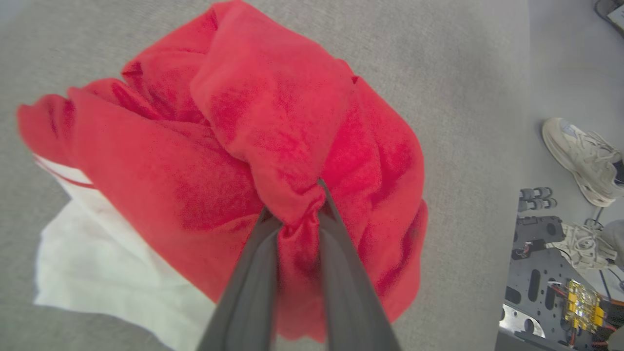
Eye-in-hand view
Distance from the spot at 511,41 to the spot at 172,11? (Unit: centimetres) Close to 37.7 cm.
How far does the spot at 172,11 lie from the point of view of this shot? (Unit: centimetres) I'd say 19.9 cm.
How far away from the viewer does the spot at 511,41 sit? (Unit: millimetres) About 282 mm.
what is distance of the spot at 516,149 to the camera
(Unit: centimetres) The camera is 24.8 cm from the spot at 516,149.
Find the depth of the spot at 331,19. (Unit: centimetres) That's 22.7 cm.
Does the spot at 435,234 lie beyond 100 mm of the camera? yes
